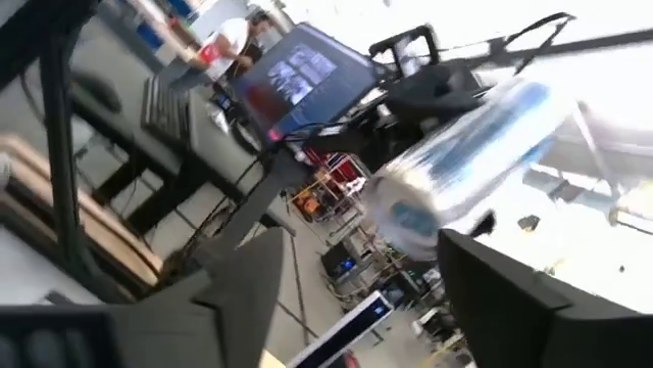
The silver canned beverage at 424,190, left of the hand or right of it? Right.
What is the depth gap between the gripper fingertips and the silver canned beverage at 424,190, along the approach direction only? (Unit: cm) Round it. Roughly 4cm.
